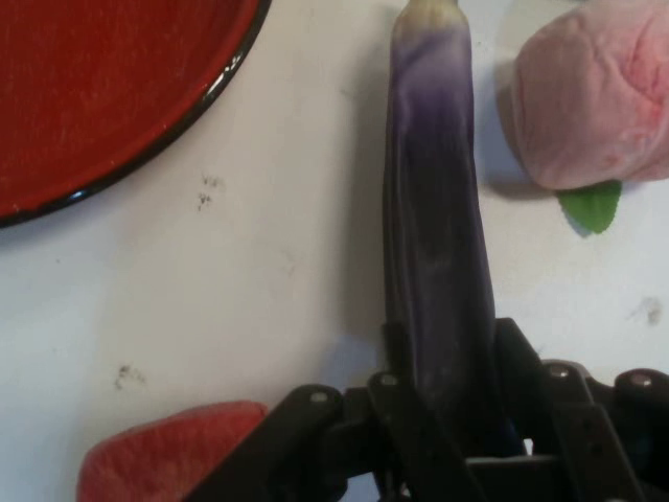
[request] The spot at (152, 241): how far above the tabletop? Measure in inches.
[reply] 0.0
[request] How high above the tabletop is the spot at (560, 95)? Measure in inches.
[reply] 1.7
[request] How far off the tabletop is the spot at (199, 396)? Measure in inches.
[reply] 0.0
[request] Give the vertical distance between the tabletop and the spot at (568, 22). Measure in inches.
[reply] 1.9
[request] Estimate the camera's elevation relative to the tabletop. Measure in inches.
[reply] 9.5
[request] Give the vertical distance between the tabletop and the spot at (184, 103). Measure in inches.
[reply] 1.3
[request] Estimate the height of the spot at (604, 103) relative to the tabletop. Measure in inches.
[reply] 2.2
